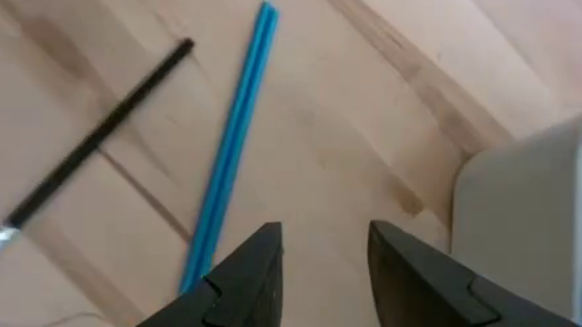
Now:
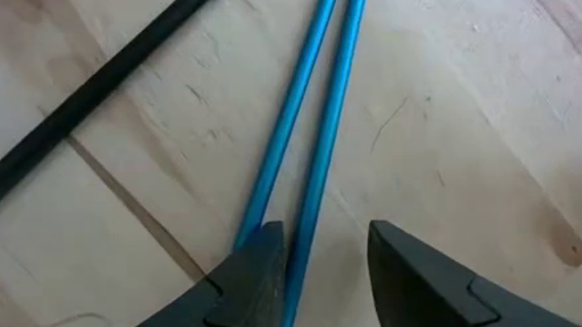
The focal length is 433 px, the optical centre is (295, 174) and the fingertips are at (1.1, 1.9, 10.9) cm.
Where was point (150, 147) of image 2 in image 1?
[147, 154]
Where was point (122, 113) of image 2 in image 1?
[128, 133]
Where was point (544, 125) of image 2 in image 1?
[388, 127]
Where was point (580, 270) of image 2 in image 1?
[418, 217]
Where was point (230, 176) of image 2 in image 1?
[196, 170]
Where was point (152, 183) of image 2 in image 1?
[149, 174]
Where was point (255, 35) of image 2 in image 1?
[205, 84]
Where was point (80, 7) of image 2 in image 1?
[101, 73]
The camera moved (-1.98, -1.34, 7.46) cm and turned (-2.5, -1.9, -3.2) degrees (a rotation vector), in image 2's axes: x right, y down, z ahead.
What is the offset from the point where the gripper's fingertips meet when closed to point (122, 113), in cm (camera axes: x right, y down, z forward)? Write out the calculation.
In image 1: (128, 133)
Lens distortion: small
Without the rotation = (128, 133) rotated by (2.5, 1.9, 3.2) degrees = (146, 106)
Shift in x = 146 - 122 = 24 px
Pixels from centre = 146 - 295 = -149 px
Depth = (focal length * move right - pixels from centre * move ahead) / shift = (433 * (-1.98) - (-149) * 7.46) / 24 = (-857.34 - (-1111.54)) / 24 = 254.2 / 24 = 10.6 cm
Right of the camera = (x - centre x) * depth / focal length = (122 - 295) * 10.6 / 433 = -4.2 cm
Down from the camera = (y - centre y) * depth / focal length = (113 - 174) * 10.6 / 433 = -1.5 cm
Offset = (right, down, depth) - fingertips = (-4.2, -1.5, 10.6) - (1.1, 1.9, 10.9) = (-5.3, -3.4, -0.3) cm
Between the fingers? no
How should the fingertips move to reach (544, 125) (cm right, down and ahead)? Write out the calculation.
In image 1: (388, 127)
Lens distortion: small
Without the rotation = (388, 127) rotated by (2.5, 1.9, 3.2) degrees = (407, 113)
Shift in x = 407 - 544 = -137 px
Pixels from centre = 407 - 295 = 112 px
Depth = (focal length * move right - pixels from centre * move ahead) / shift = (433 * (-1.98) - 112 * 7.46) / (-137) = (-857.34 - 835.52) / (-137) = -1692.86 / (-137) = 12.4 cm
Right of the camera = (x - centre x) * depth / focal length = (544 - 295) * 12.4 / 433 = 7.1 cm
Down from the camera = (y - centre y) * depth / focal length = (125 - 174) * 12.4 / 433 = -1.4 cm
Offset = (right, down, depth) - fingertips = (7.1, -1.4, 12.4) - (1.1, 1.9, 10.9) = (6.0, -3.3, 1.5) cm
Between the fingers? no
